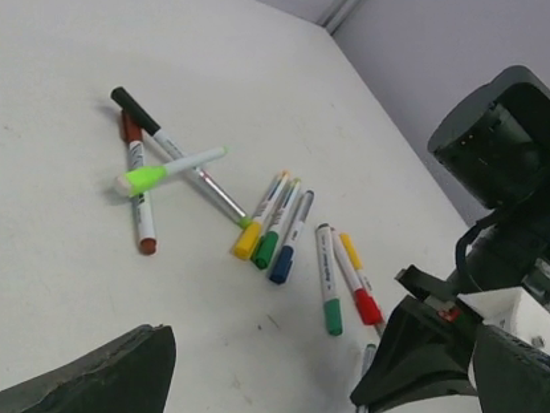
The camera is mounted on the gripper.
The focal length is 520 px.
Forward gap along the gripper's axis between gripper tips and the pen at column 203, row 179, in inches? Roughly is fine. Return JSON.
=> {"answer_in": 9}
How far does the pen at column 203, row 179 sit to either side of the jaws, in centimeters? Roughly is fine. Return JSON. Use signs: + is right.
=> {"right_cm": -10}
